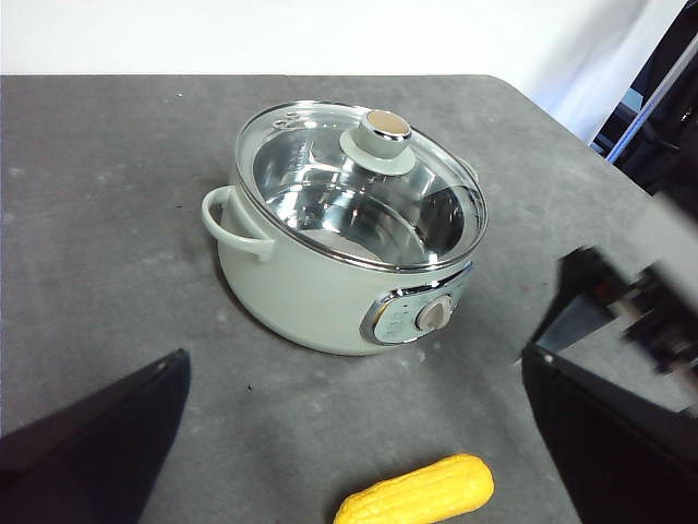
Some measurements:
- longest dimension the lid
- 9.4 inches
- I'd like to know the width of the pot.
- 8.8 inches
- In the actual world, the lid at x=408, y=207 is how far from the pot at x=350, y=229?
- 2.9 inches
